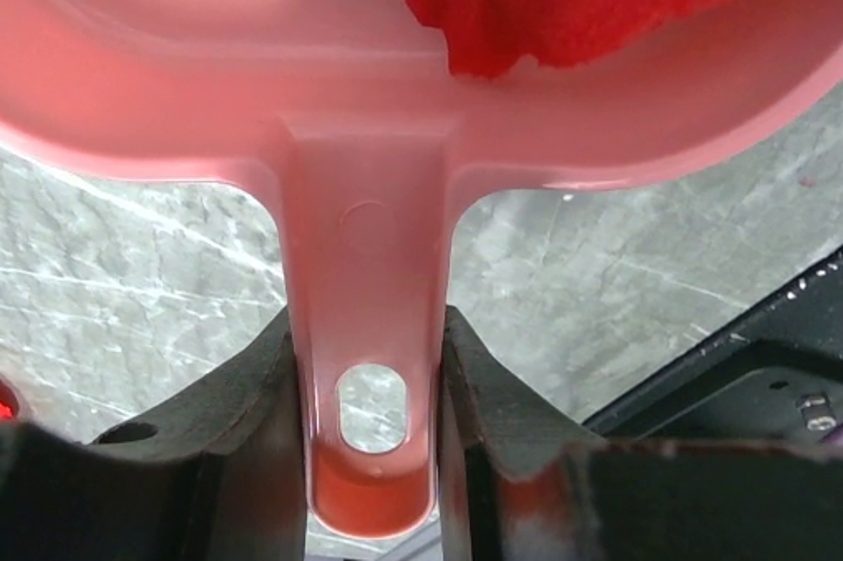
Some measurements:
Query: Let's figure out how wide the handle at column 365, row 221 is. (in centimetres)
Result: 2.5 centimetres.
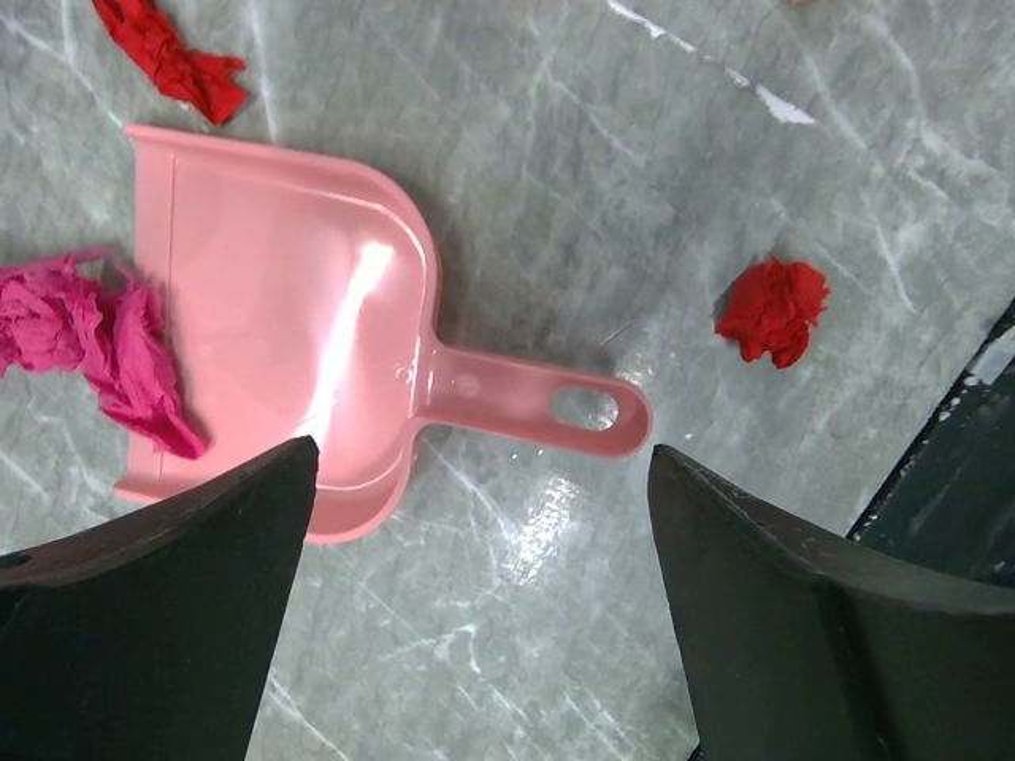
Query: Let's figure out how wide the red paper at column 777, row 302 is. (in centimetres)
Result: 3.1 centimetres.
